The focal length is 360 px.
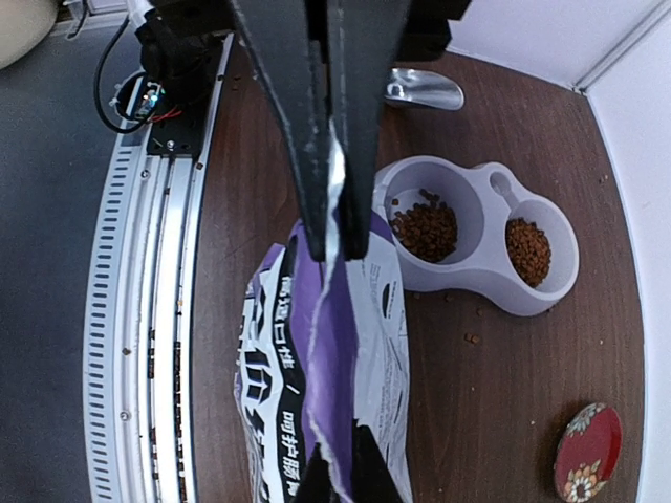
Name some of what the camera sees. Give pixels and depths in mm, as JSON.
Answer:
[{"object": "metal scoop", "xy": [425, 89], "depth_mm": 422}, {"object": "white double bowl", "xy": [484, 285], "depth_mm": 394}, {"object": "red plate", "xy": [585, 454], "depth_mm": 375}, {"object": "pet food", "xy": [425, 228], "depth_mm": 404}]

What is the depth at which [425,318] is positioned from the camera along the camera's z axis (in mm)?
394

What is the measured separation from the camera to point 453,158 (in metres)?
0.462

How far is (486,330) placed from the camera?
0.405 meters

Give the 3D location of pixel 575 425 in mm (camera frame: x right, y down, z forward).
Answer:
(328, 247, 380)

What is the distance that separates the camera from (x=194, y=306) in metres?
0.351

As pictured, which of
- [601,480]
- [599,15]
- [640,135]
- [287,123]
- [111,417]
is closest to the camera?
[287,123]

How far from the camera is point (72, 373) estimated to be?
0.299m

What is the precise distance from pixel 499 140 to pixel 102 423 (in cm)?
64.4

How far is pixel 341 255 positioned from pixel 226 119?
15.92 inches

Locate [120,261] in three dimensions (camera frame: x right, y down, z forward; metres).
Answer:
(-0.245, 0.014, 0.344)

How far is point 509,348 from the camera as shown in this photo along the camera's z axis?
1.324ft

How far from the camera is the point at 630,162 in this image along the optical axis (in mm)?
520

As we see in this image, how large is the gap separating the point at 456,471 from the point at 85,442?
0.428 meters

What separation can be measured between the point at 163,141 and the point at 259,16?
38.3 centimetres

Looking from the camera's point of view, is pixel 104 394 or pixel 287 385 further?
pixel 104 394

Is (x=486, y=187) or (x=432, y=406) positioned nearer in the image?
(x=432, y=406)

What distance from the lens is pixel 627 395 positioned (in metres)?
0.422
